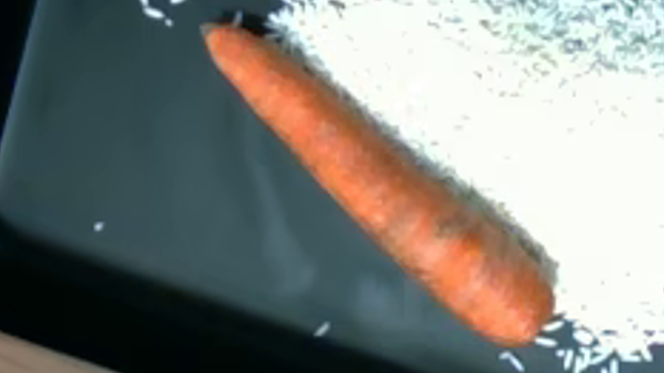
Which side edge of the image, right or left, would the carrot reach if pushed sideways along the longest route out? left
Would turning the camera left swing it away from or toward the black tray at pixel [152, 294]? toward
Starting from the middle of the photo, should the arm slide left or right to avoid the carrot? left
